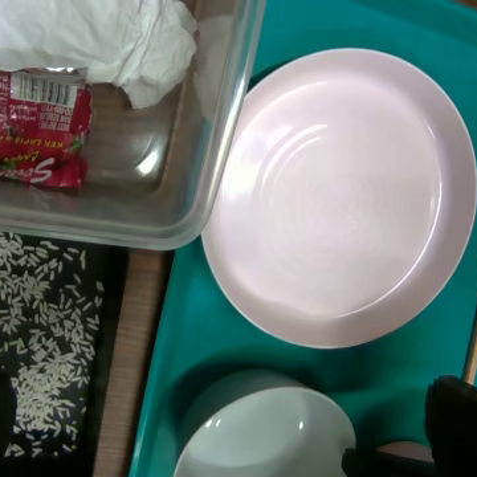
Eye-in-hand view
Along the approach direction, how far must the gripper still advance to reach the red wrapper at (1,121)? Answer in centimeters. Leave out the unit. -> 15.9
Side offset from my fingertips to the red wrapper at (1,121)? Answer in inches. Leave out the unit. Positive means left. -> +4.6
